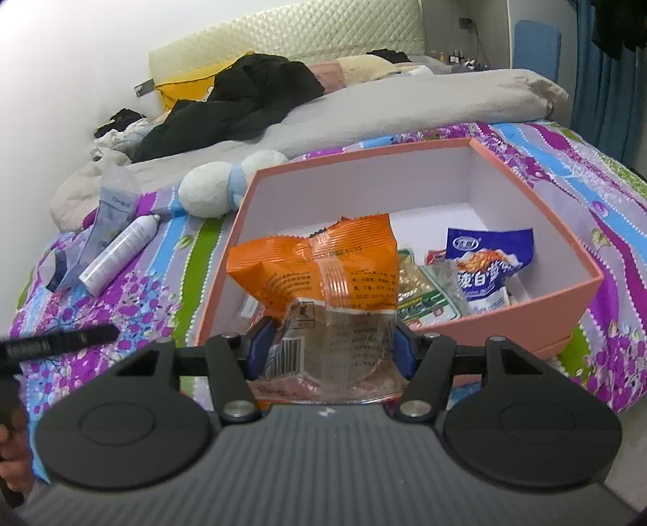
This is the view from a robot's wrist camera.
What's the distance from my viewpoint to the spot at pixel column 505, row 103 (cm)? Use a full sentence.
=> From the viewpoint of this photo, the spot at pixel column 505, row 103 is 68 cm away.
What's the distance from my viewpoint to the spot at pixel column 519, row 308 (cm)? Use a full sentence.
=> From the viewpoint of this photo, the spot at pixel column 519, row 308 is 18 cm away.
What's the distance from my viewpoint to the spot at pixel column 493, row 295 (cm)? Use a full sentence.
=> From the viewpoint of this photo, the spot at pixel column 493, row 295 is 28 cm away.
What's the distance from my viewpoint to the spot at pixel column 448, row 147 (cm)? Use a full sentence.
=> From the viewpoint of this photo, the spot at pixel column 448, row 147 is 41 cm away.
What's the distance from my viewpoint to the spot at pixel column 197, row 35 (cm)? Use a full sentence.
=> From the viewpoint of this photo, the spot at pixel column 197, row 35 is 141 cm away.
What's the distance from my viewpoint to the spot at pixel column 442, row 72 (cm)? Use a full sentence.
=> From the viewpoint of this photo, the spot at pixel column 442, row 72 is 103 cm away.
